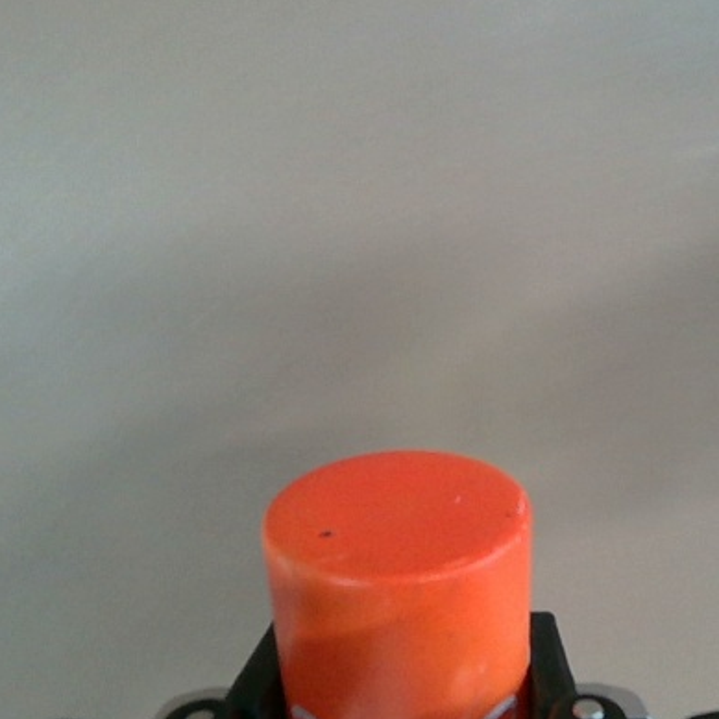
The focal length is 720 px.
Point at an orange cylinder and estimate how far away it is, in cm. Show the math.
Pixel: (400, 551)
Edge pixels: (276, 633), (527, 633)
Size in pixels = 527 - 276 = 251 px
Real size ~ 4.2 cm
Depth = focal length * real size / size in pixels = 720 * 4.2 / 251 = 12.0 cm
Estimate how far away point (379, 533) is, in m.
0.117
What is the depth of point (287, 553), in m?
0.111
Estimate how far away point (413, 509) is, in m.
0.124
